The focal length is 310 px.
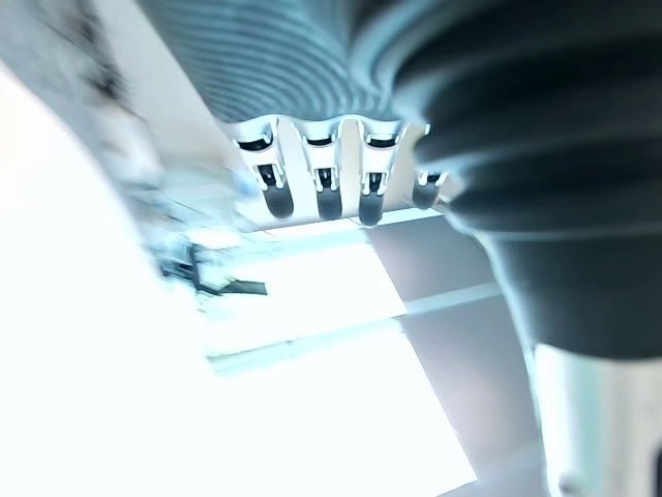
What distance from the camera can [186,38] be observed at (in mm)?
75

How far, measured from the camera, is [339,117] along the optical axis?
0.085 m

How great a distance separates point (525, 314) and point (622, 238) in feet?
0.083

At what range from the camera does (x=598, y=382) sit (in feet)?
0.289

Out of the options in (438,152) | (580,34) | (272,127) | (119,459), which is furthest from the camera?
(119,459)

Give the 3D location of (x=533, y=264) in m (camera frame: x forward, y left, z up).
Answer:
(0.064, -0.040, -0.001)

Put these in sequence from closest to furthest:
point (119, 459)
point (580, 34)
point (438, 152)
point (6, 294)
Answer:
point (580, 34) < point (438, 152) < point (6, 294) < point (119, 459)

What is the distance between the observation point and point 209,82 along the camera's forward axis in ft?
0.264

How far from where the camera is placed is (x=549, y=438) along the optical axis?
10.9 centimetres

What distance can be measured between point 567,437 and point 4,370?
11.09 inches

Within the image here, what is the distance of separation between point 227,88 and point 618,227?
8.6 cm

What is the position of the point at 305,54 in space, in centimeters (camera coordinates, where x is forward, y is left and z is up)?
(6.6, 0.7, 4.3)

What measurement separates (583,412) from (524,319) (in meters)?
0.048

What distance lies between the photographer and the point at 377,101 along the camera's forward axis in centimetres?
7.8

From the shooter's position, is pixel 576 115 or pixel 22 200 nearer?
pixel 576 115

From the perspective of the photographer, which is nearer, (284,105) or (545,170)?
(545,170)

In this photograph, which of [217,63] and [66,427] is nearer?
[217,63]

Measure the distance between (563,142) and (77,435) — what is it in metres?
0.330

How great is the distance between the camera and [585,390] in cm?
9.1

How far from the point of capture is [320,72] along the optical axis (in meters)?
0.071

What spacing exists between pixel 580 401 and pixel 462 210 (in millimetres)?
76

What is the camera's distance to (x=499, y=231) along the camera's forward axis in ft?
0.193

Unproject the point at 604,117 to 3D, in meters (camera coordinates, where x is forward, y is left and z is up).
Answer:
(0.044, -0.038, 0.020)
